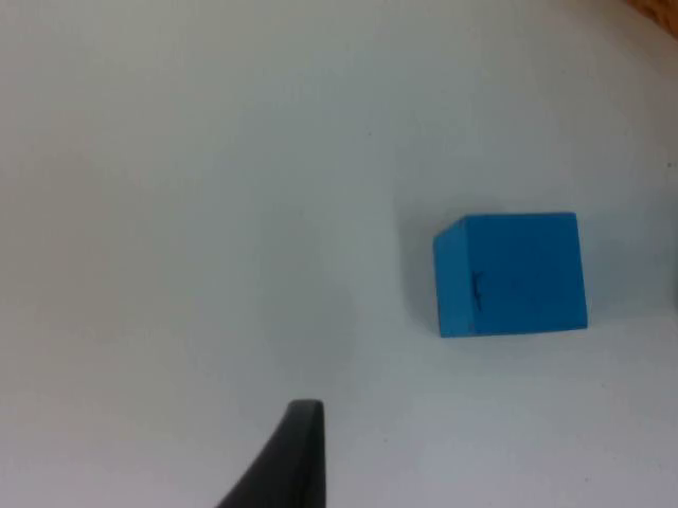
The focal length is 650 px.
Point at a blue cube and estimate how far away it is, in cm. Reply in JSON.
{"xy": [511, 273], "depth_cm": 26.8}
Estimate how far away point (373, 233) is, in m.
0.313
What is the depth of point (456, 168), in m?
0.324
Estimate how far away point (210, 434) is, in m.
0.288
